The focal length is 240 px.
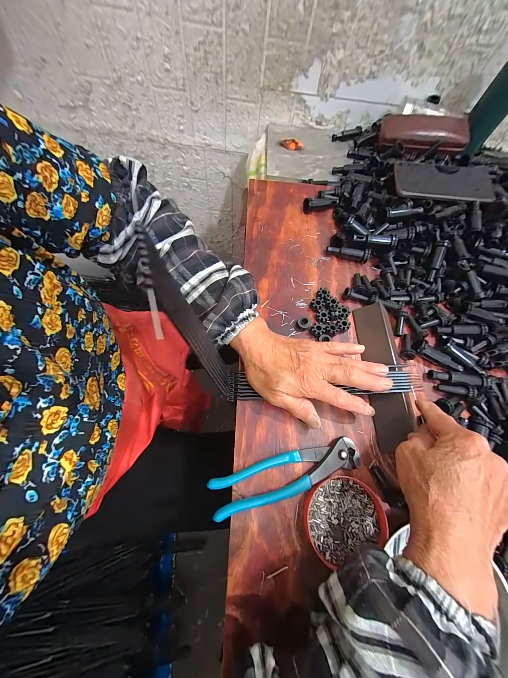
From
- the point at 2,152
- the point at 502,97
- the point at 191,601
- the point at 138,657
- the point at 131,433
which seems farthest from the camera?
the point at 191,601

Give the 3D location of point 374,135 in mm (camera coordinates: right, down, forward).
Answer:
(265, -446, 520)

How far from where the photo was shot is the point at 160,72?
1.632 feet

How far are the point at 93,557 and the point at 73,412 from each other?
2.864 feet

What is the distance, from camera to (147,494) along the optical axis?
0.36m

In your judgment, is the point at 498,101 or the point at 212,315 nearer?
the point at 212,315

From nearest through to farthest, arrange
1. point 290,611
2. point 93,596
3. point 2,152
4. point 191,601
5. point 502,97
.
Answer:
point 2,152, point 290,611, point 502,97, point 93,596, point 191,601

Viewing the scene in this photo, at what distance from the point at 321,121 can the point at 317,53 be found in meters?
0.12

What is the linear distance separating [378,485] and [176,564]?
2.990 ft

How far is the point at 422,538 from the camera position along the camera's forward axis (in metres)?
0.17

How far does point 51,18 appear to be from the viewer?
17.09 inches

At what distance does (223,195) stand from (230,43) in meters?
0.32

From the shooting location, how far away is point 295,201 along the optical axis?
0.45 metres

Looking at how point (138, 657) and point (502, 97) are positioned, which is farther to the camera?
point (138, 657)

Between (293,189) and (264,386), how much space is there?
405 mm

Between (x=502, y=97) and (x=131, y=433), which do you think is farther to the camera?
(x=502, y=97)

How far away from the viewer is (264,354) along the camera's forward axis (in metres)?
0.27

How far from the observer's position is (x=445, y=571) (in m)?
0.15

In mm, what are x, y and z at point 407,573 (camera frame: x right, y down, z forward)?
(101, 154, 156)

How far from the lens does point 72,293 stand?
0.667 ft

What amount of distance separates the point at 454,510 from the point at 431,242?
383 mm

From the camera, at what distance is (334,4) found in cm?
41.1

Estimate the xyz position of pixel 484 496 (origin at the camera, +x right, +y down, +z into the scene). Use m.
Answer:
(0.169, 0.116, 0.174)
